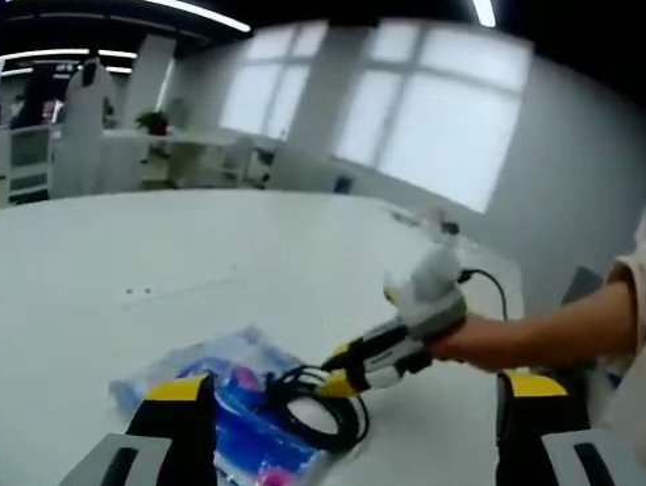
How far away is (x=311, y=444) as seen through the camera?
0.700 ft

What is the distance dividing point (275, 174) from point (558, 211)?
88.98 inches

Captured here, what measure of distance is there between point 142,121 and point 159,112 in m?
0.237

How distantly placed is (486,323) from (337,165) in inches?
109.39

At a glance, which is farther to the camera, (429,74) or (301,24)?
(301,24)

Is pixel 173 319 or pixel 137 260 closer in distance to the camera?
pixel 173 319

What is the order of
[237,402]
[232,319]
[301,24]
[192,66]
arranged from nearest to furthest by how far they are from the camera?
[237,402]
[232,319]
[301,24]
[192,66]

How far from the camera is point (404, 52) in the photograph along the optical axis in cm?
228.4

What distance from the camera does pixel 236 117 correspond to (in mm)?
3747

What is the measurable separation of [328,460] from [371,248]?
738mm

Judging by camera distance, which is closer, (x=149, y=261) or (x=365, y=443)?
(x=365, y=443)

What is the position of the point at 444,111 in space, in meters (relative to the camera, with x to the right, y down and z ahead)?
(1.064, -1.216, 2.172)

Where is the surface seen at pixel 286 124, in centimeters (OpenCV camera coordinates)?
(-47.2, -145.4, 321.3)

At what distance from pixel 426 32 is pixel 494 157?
4.920 ft

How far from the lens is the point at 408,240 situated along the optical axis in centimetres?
117.0

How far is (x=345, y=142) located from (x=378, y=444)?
2838mm

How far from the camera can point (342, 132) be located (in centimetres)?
278.7

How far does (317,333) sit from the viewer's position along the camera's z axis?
1.399ft

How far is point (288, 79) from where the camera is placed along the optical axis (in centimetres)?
314.0

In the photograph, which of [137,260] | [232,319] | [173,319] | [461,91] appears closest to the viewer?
[173,319]

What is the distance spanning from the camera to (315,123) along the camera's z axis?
9.758 feet

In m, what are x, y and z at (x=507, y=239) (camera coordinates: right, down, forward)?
(1.535, -0.055, 1.985)

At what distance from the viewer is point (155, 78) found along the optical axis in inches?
157.97
